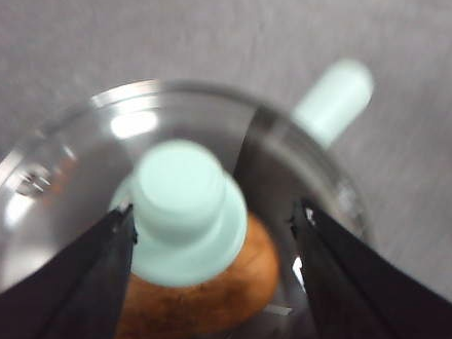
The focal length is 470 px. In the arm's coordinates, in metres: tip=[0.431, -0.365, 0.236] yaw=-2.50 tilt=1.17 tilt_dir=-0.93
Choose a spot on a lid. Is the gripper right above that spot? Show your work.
Lid: pixel (53, 187)
Going straight down, the gripper lands at: (219, 337)
Error right in the image ~ -0.072 m
Error up in the image ~ 0.055 m
Image right, in the arm's axes = (cos(yaw), sin(yaw)) = (cos(-2.50), sin(-2.50)) = (-0.801, -0.598)
Image up, in the arm's axes = (-sin(yaw), cos(yaw)) = (0.598, -0.801)
Move = error right * image right + error up * image up = -0.072 * (-0.801, -0.598) + 0.055 * (0.598, -0.801) = (0.091, -0.001) m
New position = tip + move = (0.431, -0.365) + (0.091, -0.001) = (0.522, -0.366) m
Distance to move = sqrt(0.091**2 + (-0.001)**2) = 0.091 m
Lined up (within 0.02 m)? 0.091 >= 0.02, so no
